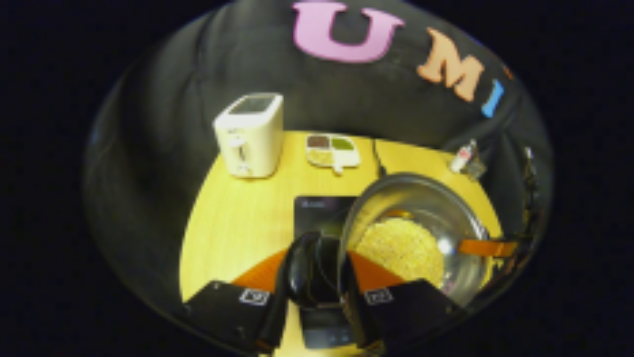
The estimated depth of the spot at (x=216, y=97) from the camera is 35.5 cm.
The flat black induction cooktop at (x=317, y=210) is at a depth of 25.5 cm.
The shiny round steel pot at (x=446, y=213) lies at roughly 19.4 cm from the camera.
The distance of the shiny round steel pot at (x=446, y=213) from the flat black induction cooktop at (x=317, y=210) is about 22.5 cm.
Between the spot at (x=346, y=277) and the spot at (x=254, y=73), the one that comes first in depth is the spot at (x=346, y=277).
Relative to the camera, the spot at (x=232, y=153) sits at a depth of 27.5 cm.
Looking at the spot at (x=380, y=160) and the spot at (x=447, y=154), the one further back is the spot at (x=447, y=154).
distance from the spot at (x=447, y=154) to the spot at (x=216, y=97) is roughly 104.7 cm
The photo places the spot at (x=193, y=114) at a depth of 33.8 cm.
